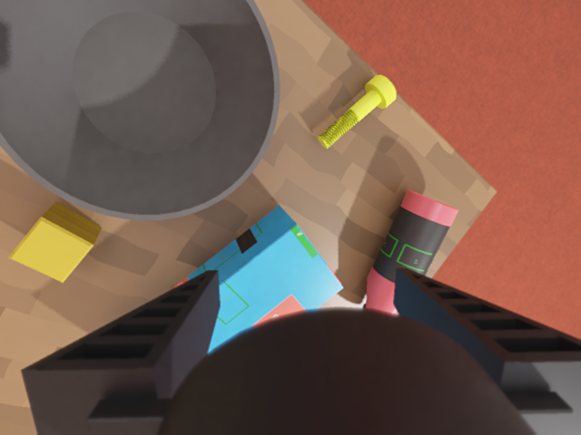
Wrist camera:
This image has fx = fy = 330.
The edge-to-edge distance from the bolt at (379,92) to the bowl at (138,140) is 6 cm.
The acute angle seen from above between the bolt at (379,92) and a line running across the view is 38°.
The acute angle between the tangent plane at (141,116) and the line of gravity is 90°.
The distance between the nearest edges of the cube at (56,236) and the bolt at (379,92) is 17 cm.
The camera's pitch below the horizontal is 62°.
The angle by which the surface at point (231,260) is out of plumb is 0°.
